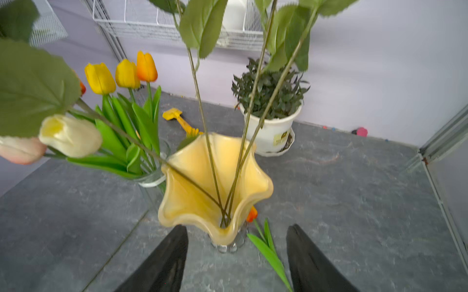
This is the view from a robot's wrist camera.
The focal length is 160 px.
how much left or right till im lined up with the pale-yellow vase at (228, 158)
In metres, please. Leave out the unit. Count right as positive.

-0.013

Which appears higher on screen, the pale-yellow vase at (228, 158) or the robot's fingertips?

the pale-yellow vase at (228, 158)

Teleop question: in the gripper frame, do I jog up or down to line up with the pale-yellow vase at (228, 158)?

down

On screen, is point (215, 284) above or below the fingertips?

below

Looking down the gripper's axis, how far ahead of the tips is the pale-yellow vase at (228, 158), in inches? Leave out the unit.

6.4

